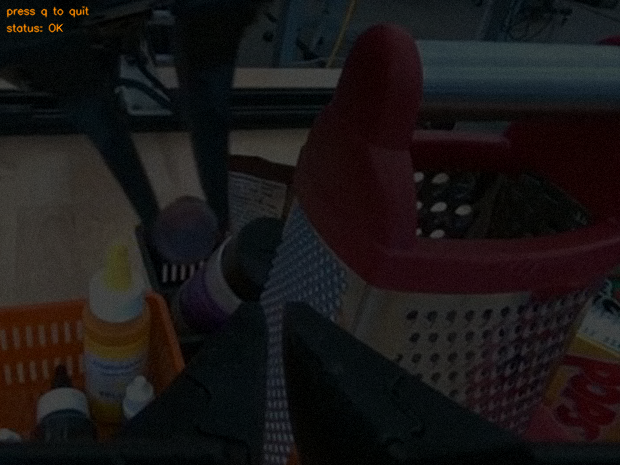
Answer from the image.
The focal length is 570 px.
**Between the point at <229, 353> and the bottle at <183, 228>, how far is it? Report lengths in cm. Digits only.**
9.3

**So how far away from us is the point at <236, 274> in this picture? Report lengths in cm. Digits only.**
29.1

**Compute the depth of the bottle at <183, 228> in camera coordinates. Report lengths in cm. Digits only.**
16.8

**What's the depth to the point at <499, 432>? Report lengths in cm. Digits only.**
6.4

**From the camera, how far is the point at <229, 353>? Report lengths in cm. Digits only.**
8.0

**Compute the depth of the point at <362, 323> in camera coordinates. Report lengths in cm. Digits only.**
19.7

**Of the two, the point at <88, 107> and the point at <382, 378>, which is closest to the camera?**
point at <382, 378>

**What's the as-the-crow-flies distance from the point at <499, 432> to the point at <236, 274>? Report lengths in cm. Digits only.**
23.4

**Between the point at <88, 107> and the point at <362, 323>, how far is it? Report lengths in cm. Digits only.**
11.4

